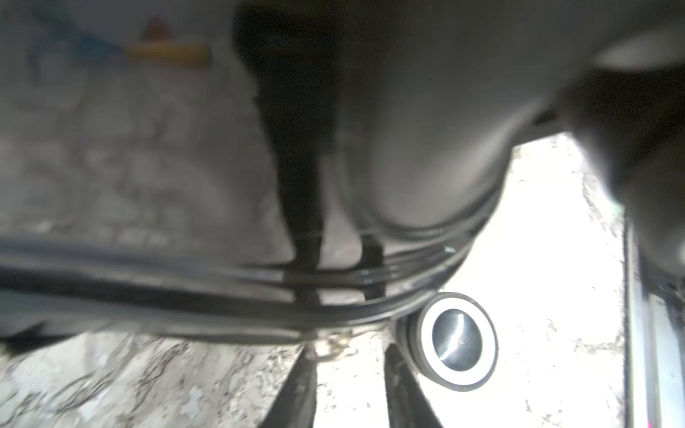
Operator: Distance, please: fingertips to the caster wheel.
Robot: 10.2 cm
